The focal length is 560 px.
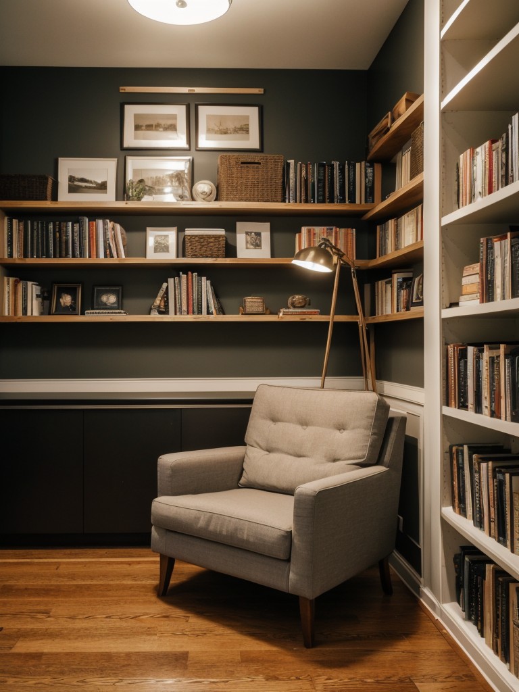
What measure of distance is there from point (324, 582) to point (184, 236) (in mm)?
2128

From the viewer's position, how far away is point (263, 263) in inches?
132

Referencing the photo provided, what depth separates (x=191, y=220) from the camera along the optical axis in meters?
3.55

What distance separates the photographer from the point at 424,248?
235 cm

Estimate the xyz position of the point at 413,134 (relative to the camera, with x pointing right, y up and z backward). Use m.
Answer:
(0.72, 0.98, -2.59)

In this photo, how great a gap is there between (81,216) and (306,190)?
4.67 feet

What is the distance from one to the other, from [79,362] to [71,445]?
2.12 ft

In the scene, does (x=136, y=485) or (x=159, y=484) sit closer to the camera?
(x=159, y=484)

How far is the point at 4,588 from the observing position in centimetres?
259

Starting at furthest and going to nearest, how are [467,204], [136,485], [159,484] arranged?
[136,485] → [159,484] → [467,204]

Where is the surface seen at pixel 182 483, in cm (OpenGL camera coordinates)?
(-35, -62, -253)

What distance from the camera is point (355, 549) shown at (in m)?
2.21

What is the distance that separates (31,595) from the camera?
2.51 metres

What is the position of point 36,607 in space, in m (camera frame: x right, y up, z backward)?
(-0.95, -1.12, -2.38)

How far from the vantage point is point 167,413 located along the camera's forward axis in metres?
3.10

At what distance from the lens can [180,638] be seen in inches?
83.3

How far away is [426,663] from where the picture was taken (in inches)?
76.4

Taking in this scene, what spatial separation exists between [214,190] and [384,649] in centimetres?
257

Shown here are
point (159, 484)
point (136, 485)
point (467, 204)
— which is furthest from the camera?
point (136, 485)

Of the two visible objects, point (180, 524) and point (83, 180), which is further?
point (83, 180)

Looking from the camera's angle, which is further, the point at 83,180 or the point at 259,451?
the point at 83,180

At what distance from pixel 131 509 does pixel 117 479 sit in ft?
0.61

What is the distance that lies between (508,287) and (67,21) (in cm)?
272
